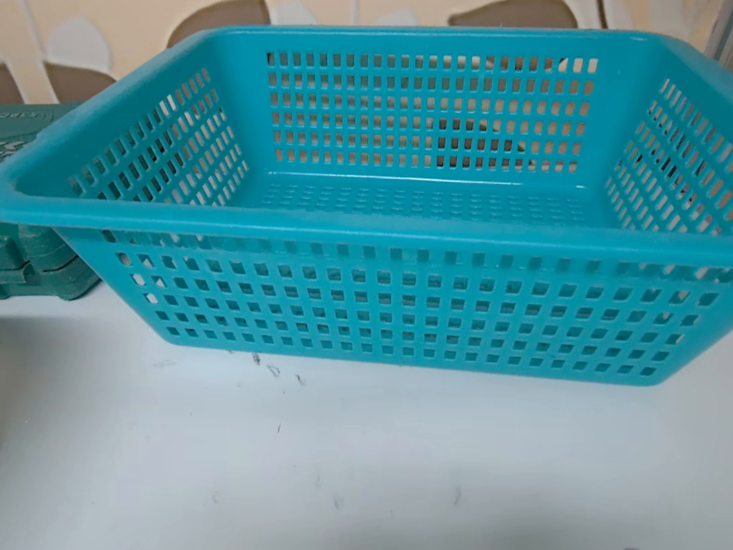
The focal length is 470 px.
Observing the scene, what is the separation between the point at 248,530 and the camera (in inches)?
7.45

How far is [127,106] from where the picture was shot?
0.272 metres

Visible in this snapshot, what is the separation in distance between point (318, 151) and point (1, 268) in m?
0.236

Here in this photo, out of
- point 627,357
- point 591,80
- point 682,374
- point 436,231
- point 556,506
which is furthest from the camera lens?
point 591,80

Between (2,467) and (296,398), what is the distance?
13.9cm

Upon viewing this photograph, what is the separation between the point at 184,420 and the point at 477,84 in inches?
11.75

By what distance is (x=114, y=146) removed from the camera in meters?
0.258

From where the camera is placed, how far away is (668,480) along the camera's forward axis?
0.658 ft

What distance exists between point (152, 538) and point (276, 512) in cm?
5.2

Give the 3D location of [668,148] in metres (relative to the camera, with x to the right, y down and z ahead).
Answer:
(0.188, -0.072, 0.294)

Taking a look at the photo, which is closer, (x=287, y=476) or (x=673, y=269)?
(x=673, y=269)

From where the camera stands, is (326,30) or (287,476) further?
(326,30)

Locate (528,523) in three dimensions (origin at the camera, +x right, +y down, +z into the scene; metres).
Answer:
(0.069, 0.098, 0.188)

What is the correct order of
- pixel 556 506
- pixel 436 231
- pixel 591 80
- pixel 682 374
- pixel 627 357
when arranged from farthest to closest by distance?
pixel 591 80 > pixel 682 374 > pixel 627 357 > pixel 556 506 > pixel 436 231

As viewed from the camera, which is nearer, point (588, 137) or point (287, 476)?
point (287, 476)

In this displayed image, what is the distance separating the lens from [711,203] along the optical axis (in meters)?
0.244

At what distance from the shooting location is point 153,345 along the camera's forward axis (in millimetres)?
273

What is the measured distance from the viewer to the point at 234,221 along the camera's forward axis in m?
0.174

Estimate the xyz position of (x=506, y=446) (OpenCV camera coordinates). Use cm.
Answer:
(6.7, 7.7, 21.5)

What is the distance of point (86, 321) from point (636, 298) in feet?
0.990

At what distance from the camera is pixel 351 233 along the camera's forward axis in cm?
16.7

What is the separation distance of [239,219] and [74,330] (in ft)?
0.588

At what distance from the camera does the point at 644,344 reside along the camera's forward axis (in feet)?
0.691
